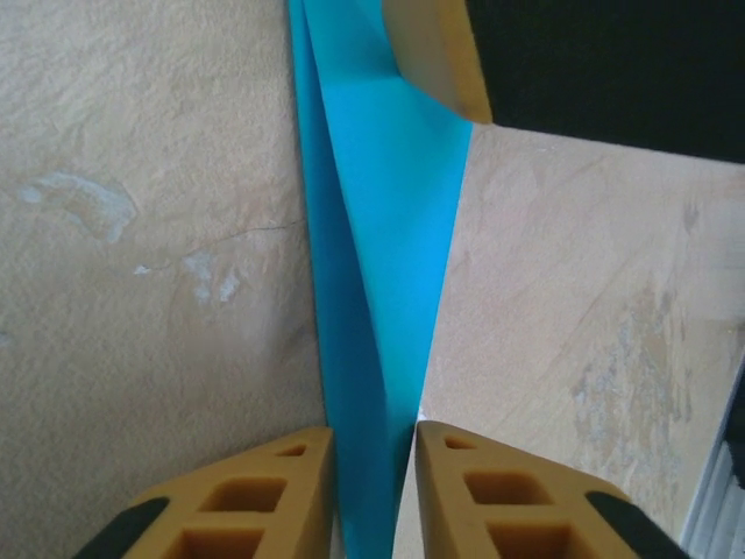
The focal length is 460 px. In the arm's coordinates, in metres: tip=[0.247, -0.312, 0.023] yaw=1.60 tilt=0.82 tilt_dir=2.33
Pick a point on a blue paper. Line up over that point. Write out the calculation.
Blue paper: pixel (384, 150)
Going straight down, the gripper lands at: (371, 442)
Error right in the image ≈ 0.004 m
Error up in the image ≈ 0.062 m
Image right, in the arm's axes = (cos(yaw), sin(yaw)) = (cos(1.60), sin(1.60)) = (-0.029, 1.000)
Image up, in the arm's axes = (-sin(yaw), cos(yaw)) = (-1.000, -0.029)
Move = error right × image right + error up × image up = 0.004 × (-0.029, 1.000) + 0.062 × (-1.000, -0.029) = (-0.062, 0.002) m
Target = tip + move = (0.247, -0.312) + (-0.062, 0.002) = (0.185, -0.310) m
Length of the move = √((-0.062)² + 0.002²) = 0.062 m
Lined up to begin with (within 0.02 m)? 0.062 ≥ 0.02, so no
